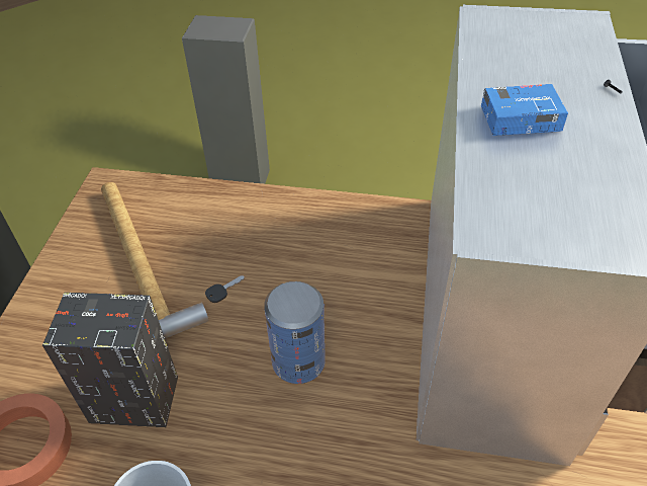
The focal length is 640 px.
the can near (295, 331) depth (from camera): 69.2 centimeters
the box near (524, 109) camera range: 58.2 centimeters
relative depth the spot at pixel (249, 322) wrt the spot at pixel (603, 49): 15.4 centimeters
shallower of the spot at pixel (102, 411) and the key near (220, 291): The spot at pixel (102, 411)
